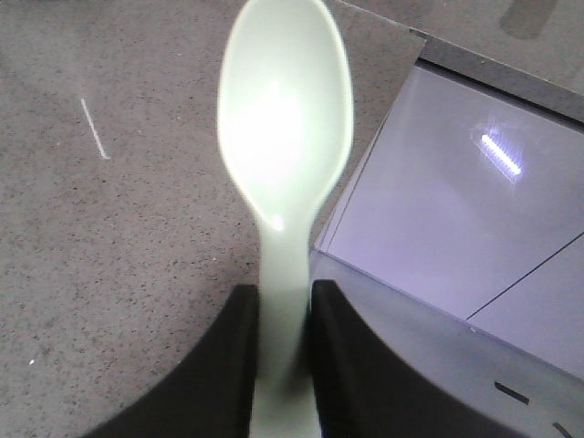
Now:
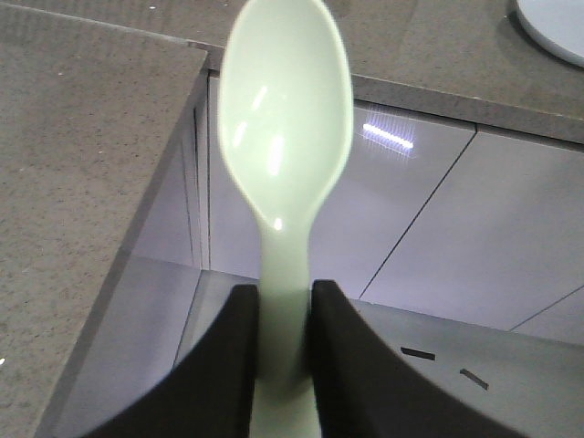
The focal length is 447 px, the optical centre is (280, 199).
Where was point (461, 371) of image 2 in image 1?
[553, 424]
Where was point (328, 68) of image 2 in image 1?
moved
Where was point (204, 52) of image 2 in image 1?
[424, 40]
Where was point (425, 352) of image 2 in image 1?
[519, 394]
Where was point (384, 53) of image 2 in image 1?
out of view
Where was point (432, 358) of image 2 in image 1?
[526, 402]
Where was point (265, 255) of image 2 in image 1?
moved
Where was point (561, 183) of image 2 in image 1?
out of view
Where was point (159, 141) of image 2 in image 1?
[382, 105]
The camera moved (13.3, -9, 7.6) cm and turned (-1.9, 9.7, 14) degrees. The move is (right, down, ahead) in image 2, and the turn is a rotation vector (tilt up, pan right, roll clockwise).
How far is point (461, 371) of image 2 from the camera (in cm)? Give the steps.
In image 1: (553, 424)
Lens distortion: small
Corrected for the turn = (553, 424) rotated by (1.9, -9.7, -14) degrees = (494, 331)
Shift in y = 331 − 371 = -40 px
Pixels from centre = 331 − 199 = 132 px
Depth = (focal length × move down − pixels from centre × move ahead) / shift = (447 × (-9) − 132 × 7.6) / (-40) = (-4023 − 1003.2) / (-40) = -5026.2 / (-40) = 125.7 cm
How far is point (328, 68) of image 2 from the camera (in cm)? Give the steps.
In image 1: it moved, so can't triangulate
Estimated depth ≈ 13.4 cm
